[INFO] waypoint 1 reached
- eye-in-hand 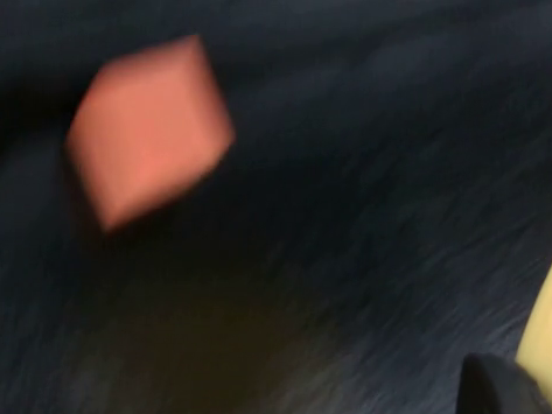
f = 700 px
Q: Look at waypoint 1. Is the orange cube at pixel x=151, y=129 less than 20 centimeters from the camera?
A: Nope.
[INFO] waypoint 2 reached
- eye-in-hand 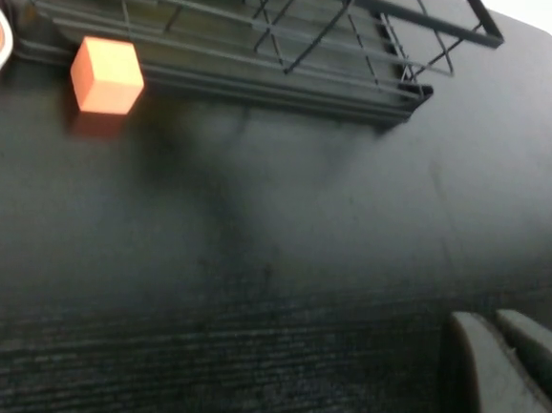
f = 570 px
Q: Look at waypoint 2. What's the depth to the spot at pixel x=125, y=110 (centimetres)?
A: ~44.0 centimeters.
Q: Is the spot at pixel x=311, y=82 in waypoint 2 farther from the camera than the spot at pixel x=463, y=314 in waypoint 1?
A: Yep.
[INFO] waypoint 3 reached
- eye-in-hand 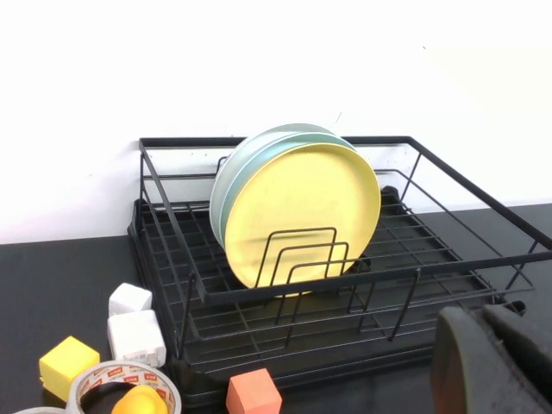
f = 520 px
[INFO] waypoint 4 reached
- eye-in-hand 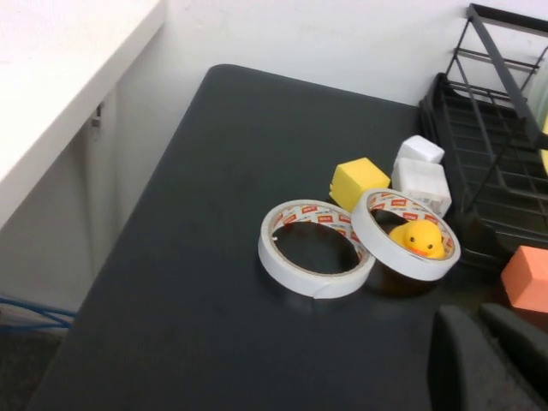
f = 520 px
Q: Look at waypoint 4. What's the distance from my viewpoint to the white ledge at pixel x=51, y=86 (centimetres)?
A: ~51.2 centimeters.
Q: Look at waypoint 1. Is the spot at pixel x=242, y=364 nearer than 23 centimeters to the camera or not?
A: Nope.
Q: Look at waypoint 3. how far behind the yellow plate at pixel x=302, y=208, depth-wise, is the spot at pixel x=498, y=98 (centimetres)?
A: ~23.9 centimeters.
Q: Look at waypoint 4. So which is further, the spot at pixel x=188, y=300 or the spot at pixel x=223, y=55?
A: The spot at pixel x=223, y=55.
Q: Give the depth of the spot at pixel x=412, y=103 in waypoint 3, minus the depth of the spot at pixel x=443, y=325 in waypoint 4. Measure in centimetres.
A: 69.7 centimeters.
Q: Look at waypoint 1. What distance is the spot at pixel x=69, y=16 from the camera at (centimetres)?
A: ~29.2 centimeters.
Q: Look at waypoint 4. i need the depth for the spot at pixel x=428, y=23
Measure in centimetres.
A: ~65.3 centimeters.
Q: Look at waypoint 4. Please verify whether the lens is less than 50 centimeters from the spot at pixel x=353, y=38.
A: Nope.
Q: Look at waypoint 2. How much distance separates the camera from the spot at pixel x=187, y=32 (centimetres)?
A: ~51.8 centimeters.
